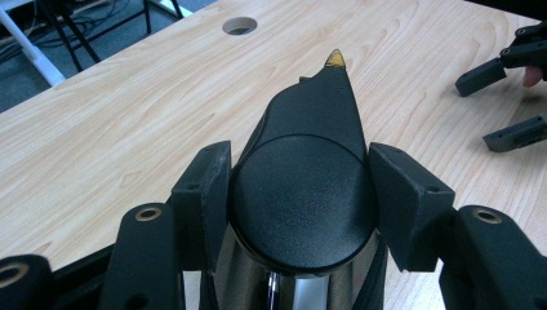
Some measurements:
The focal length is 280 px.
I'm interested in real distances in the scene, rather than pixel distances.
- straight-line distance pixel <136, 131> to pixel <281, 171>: 240mm
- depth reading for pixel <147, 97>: 316mm
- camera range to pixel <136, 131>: 286mm
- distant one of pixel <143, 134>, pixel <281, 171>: pixel <143, 134>
